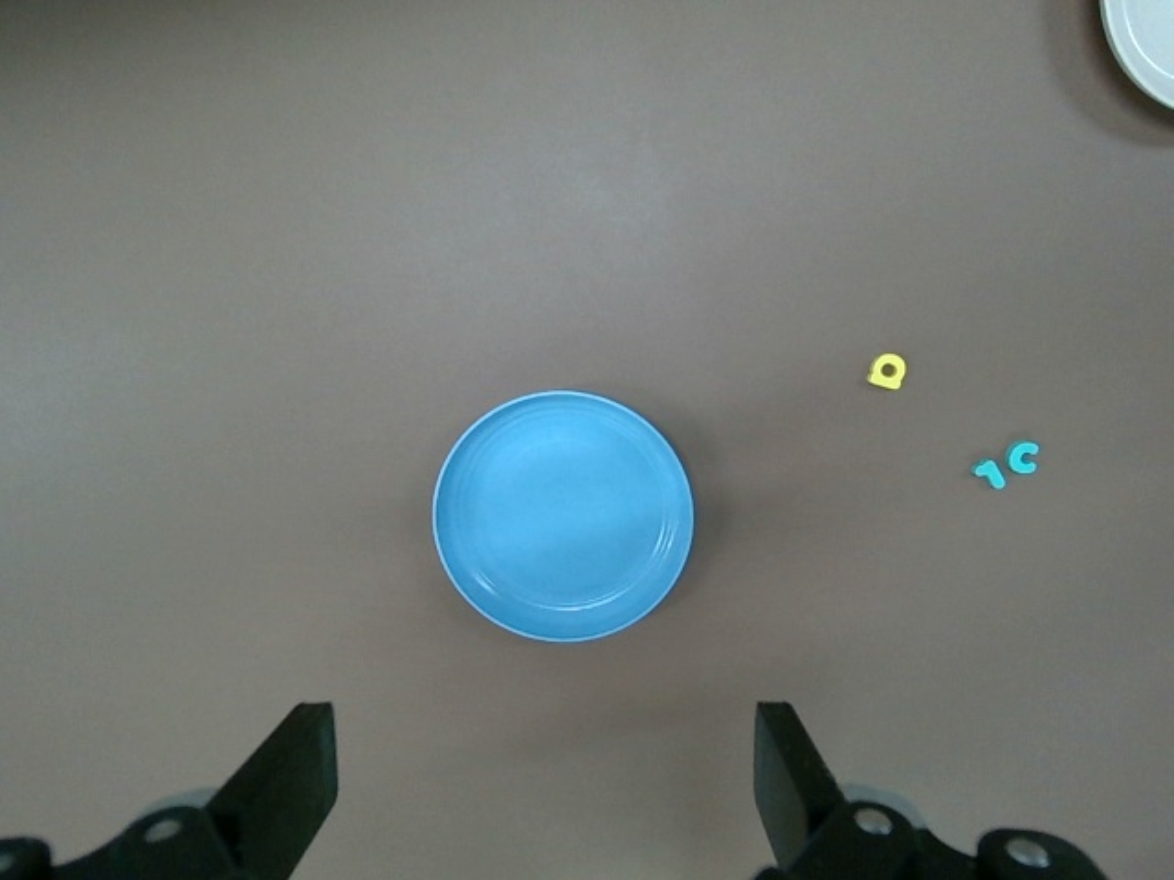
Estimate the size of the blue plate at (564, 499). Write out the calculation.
True span ≈ 19.7 cm
Edges: (433, 516), (692, 516)
Span in the image = 692 − 433 = 259 px
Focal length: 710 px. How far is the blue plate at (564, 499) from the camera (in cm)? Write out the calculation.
Distance = focal length × true span / span in the image = 710 × 19.7 / 259 = 54.0 cm
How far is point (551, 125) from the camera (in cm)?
50.9
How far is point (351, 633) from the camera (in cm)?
58.7
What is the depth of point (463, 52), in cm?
50.1
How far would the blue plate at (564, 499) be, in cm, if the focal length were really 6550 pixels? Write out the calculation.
Distance = focal length × true span / span in the image = 6550 × 19.7 / 259 = 498.2 cm
